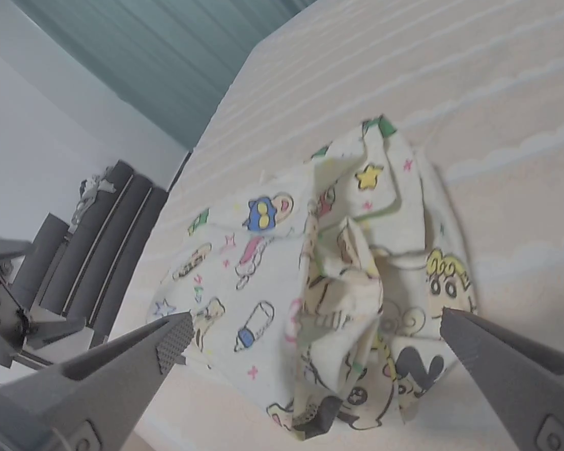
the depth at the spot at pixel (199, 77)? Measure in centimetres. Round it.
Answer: Its depth is about 173 centimetres.
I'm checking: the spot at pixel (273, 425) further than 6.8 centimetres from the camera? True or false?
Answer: True.
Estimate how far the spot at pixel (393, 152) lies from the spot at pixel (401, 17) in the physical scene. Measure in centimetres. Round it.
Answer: About 36 centimetres, straight-line.
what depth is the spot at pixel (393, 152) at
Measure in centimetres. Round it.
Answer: It's roughly 17 centimetres from the lens.
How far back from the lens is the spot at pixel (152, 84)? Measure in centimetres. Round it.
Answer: Roughly 179 centimetres from the viewpoint.
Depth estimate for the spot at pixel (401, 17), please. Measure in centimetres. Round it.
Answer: 33 centimetres, roughly.
